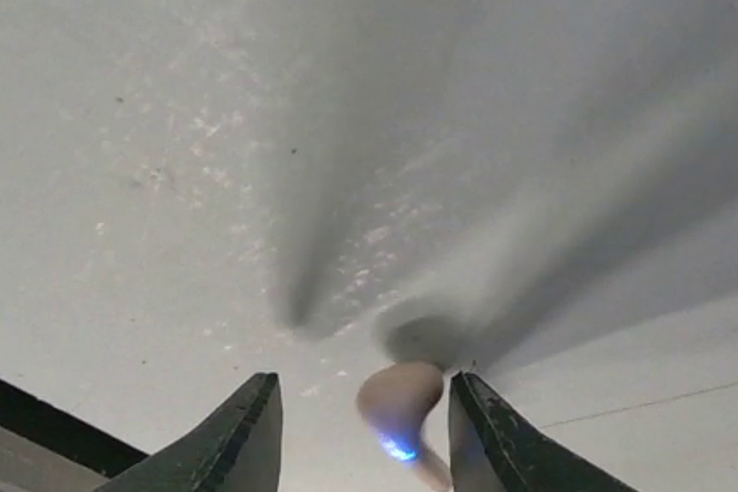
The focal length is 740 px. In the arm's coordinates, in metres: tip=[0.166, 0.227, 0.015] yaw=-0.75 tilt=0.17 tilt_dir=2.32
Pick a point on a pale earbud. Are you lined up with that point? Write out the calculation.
Pale earbud: at (399, 393)
Going straight down, the gripper lands at: (369, 362)
Gap right in the picture ≈ 0.008 m
Gap up in the picture ≈ -0.004 m
Picture right, in the arm's axes = (cos(yaw), sin(yaw)) = (cos(-0.75), sin(-0.75)) = (0.732, -0.682)
Picture up, in the arm's axes = (-sin(yaw), cos(yaw)) = (0.682, 0.732)
Move = gap right · picture right + gap up · picture up = 0.008 · (0.732, -0.682) + (-0.004) · (0.682, 0.732) = (0.003, -0.008) m
Target = tip + move = (0.166, 0.227) + (0.003, -0.008) = (0.169, 0.219) m
Distance to move = √(0.003² + (-0.008)²) = 0.009 m
Lined up (within 0.02 m)? 0.009 < 0.02, so yes
